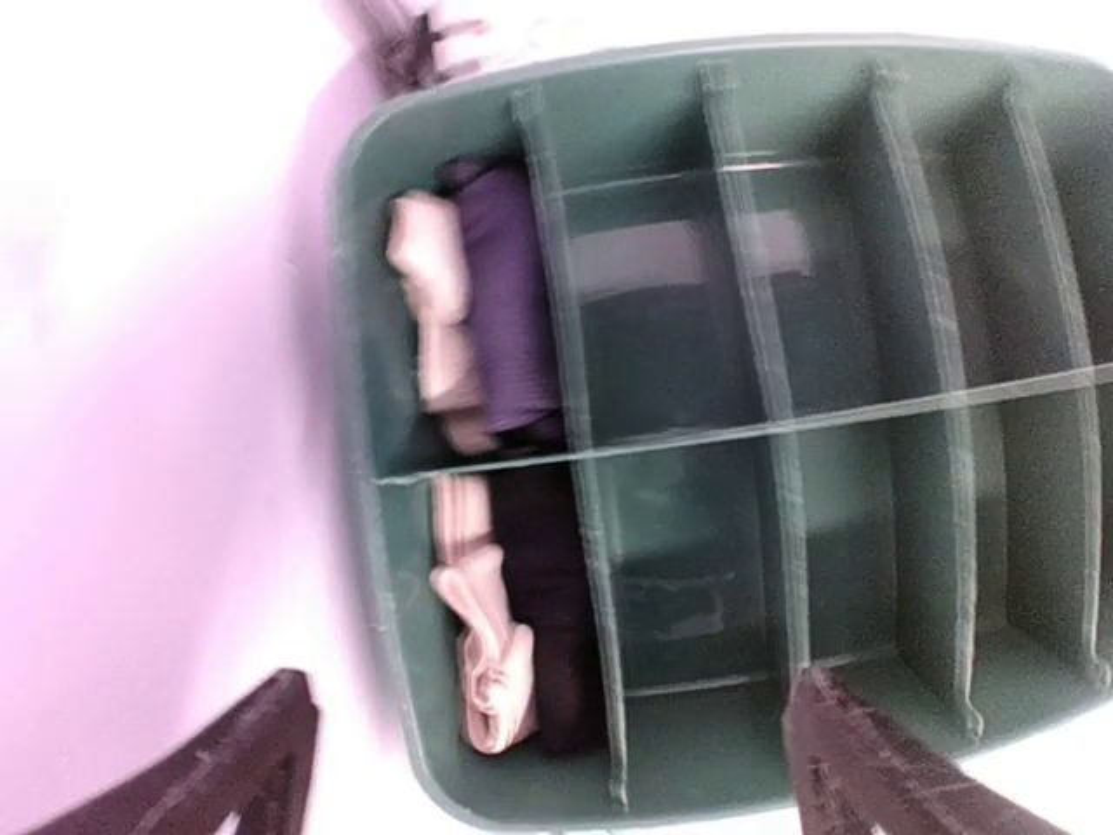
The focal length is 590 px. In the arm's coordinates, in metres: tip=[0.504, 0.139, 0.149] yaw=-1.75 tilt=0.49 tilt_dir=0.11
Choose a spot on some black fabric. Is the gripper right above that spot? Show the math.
Black fabric: pixel (534, 521)
Going straight down, the gripper lands at: (609, 547)
Gap right in the image ≈ -0.024 m
Gap up in the image ≈ 0.016 m
Image right, in the arm's axes = (cos(yaw), sin(yaw)) = (cos(-1.75), sin(-1.75)) = (-0.178, -0.984)
Image up, in the arm's axes = (-sin(yaw), cos(yaw)) = (0.984, -0.178)
Move = gap right × image right + gap up × image up = -0.024 × (-0.178, -0.984) + 0.016 × (0.984, -0.178) = (0.020, 0.021) m
New position = tip + move = (0.504, 0.139) + (0.020, 0.021) = (0.524, 0.160) m
Length of the move = √(0.020² + 0.021²) = 0.029 m
Lined up (within 0.02 m)? 0.029 ≥ 0.02, so no
